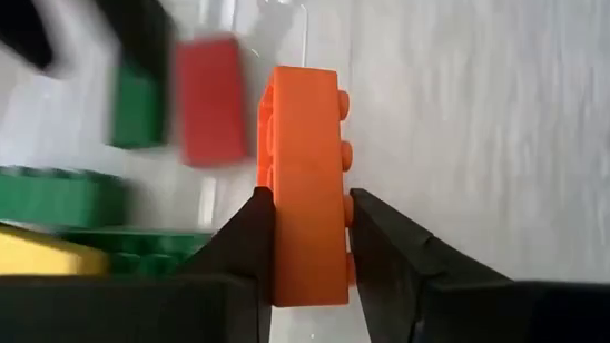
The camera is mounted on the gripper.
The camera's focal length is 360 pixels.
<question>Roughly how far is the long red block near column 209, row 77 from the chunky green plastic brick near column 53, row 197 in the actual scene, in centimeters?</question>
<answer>8.2 centimeters.</answer>
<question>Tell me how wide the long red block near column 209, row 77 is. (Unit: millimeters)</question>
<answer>29 millimeters.</answer>
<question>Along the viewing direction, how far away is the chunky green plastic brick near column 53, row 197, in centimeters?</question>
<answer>14.5 centimeters.</answer>
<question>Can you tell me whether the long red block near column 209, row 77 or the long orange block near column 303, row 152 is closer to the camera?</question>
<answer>The long orange block.</answer>
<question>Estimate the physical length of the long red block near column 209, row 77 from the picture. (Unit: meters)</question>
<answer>0.060 meters.</answer>
